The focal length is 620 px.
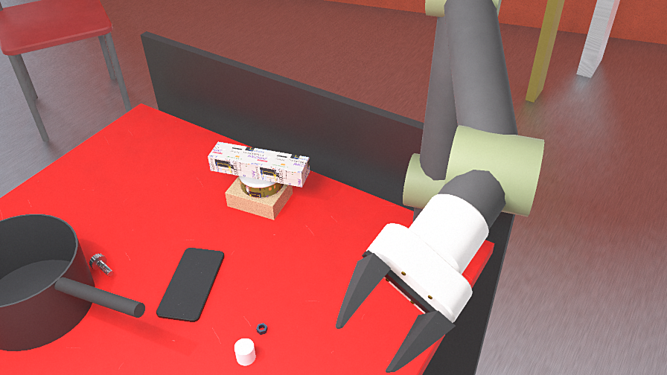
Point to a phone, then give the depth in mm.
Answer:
(190, 285), 1075 mm

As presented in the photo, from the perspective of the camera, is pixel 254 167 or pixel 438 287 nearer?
pixel 438 287

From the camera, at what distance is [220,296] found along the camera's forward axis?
3.499 feet

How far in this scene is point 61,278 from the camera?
3.124ft

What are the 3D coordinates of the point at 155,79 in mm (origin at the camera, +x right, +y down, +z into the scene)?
(-437, -264, 1523)

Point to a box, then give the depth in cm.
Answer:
(259, 164), 116.0 cm

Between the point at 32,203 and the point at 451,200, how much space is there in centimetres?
96.0

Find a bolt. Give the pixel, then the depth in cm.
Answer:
(100, 264), 109.9 cm

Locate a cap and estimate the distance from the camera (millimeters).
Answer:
[245, 352], 948 millimeters

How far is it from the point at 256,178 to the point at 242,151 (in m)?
0.059

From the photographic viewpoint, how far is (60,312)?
983mm

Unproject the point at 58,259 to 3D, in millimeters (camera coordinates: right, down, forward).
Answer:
(-500, 131, 1129)

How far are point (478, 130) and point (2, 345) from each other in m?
0.810

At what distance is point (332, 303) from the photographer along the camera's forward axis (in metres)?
1.052

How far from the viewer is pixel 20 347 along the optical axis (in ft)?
3.232

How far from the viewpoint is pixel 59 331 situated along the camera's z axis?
3.282ft

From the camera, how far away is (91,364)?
971 mm

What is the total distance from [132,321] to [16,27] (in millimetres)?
2060

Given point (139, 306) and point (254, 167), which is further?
point (254, 167)

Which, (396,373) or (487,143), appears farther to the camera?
(396,373)

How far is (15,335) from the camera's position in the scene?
0.962m
